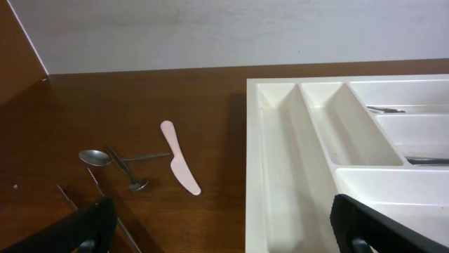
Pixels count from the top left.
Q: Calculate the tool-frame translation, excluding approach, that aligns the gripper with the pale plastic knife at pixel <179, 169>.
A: Move the gripper 6.5 cm left and 12.3 cm down.
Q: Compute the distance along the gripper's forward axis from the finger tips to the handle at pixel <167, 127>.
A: About 29.0 cm along the axis.
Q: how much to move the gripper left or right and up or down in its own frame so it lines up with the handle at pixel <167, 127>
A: To line the gripper up with the handle at pixel <167, 127> in its own frame, it should move 10.3 cm left and 10.6 cm down.
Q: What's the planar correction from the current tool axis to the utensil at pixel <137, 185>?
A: In the tool frame, pointing the fingers straight at the utensil at pixel <137, 185> calls for a shift of 11.7 cm left and 13.0 cm down.
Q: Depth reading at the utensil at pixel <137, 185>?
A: Around 30.2 cm.
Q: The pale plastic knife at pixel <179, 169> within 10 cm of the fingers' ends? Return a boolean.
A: False
